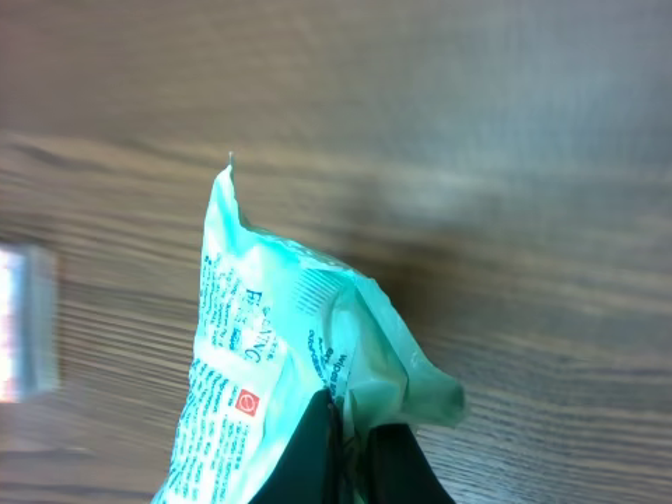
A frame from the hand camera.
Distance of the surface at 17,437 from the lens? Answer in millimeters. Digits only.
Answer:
261
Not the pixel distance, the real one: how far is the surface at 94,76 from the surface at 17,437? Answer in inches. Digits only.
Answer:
7.9
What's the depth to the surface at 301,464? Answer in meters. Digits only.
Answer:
0.064
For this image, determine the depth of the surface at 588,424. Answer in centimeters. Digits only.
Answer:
16.8
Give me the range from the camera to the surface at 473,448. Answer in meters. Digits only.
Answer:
0.182
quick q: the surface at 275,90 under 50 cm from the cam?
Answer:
yes
